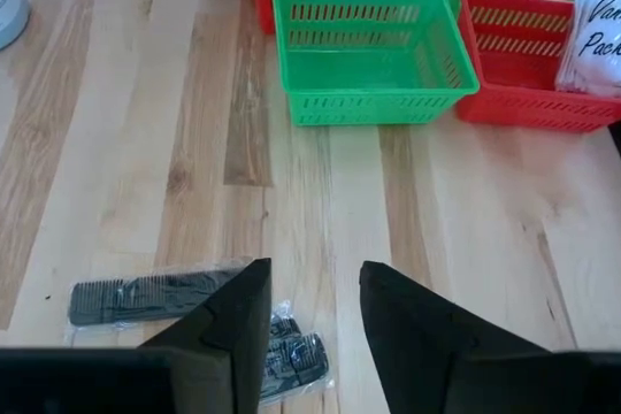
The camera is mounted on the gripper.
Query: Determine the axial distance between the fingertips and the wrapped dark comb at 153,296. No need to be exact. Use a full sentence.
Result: Moving straight along its axis, the tool tip reaches the level of the wrapped dark comb at 153,296 after 5 inches.
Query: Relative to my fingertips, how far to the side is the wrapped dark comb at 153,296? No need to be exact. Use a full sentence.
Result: The off-center distance of the wrapped dark comb at 153,296 from the gripper centerline is 4 inches left.
